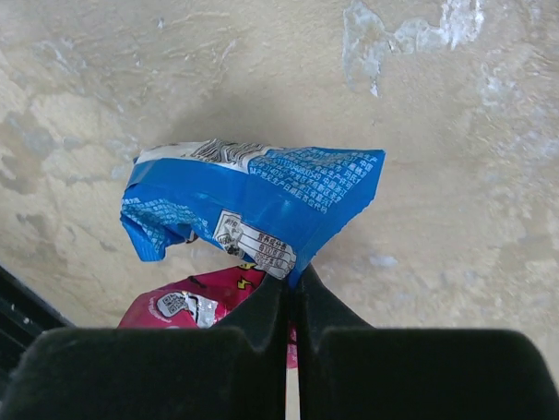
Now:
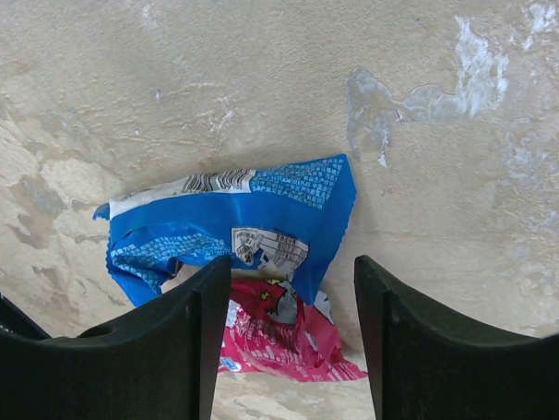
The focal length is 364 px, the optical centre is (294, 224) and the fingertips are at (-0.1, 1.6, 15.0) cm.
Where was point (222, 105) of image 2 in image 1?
[226, 35]
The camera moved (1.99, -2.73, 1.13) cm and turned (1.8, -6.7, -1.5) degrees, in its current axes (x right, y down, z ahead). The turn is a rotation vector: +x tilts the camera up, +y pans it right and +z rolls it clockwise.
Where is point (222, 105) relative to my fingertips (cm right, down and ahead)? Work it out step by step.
Same point in image 1: (226, 35)
Lens distortion: small
Corrected for the turn = (226, 35) rotated by (-1.8, 6.7, 1.5) degrees = (275, 51)
Shift in y = 51 - 105 = -54 px
Pixels from centre = 51 - 224 = -173 px
Depth = (focal length * move down - pixels from centre * move ahead) / shift = (364 * (-2.73) - (-173) * 1.13) / (-54) = (-993.72 - (-195.49)) / (-54) = -798.23 / (-54) = 14.8 cm
Right of the camera = (x - centre x) * depth / focal length = (222 - 294) * 14.8 / 364 = -2.9 cm
Down from the camera = (y - centre y) * depth / focal length = (105 - 224) * 14.8 / 364 = -4.8 cm
From the fingertips = (right, down, depth) - fingertips = (-2.9, -4.8, 14.8) - (-0.1, 1.6, 15.0) = (-2.8, -6.4, -0.2) cm
If I closed now, would that point be between the fingertips? no
